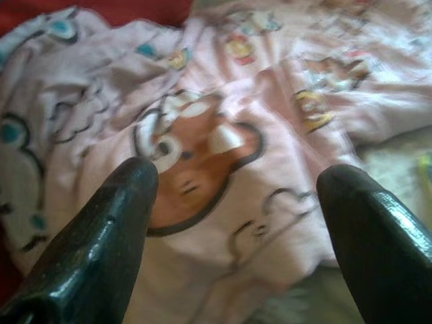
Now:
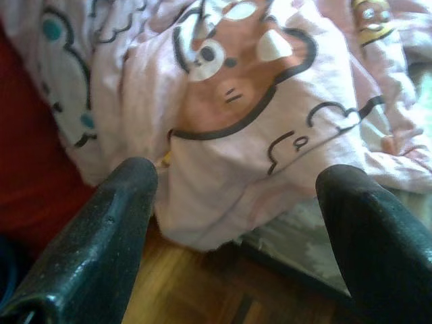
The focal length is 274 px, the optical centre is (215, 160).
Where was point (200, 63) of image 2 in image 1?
[156, 157]
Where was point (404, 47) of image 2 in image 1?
[347, 133]
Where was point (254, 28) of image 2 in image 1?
[207, 123]
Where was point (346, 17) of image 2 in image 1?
[289, 110]
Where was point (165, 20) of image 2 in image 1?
[125, 120]
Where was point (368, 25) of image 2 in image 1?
[309, 117]
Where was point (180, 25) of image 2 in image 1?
[139, 123]
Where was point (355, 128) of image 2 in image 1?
[311, 213]
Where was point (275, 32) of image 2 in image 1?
[226, 126]
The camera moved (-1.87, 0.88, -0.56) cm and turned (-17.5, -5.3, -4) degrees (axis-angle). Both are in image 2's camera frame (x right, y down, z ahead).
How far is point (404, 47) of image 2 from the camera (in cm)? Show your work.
Same point in image 1: (347, 133)
Lens distortion: small
Without the rotation = (347, 133) rotated by (17.5, 5.3, 4) degrees = (397, 51)
Parallax in x = 397 - 404 = -7 px, too small to triangulate
Estimated depth ≈ 36.8 cm
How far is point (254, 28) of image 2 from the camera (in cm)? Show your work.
Same point in image 1: (207, 123)
Lens distortion: small
Without the rotation = (207, 123) rotated by (17.5, 5.3, 4) degrees = (239, 31)
Parallax in x = 239 - 254 = -15 px
Pixels from centre = 239 - 215 = 24 px
Depth = (focal length * move right - pixels from centre * move ahead) / parallax = (274 * (-1.87) - 24 * (-0.56)) / (-15) = (-512.38 - (-13.44)) / (-15) = -498.94 / (-15) = 33.3 cm
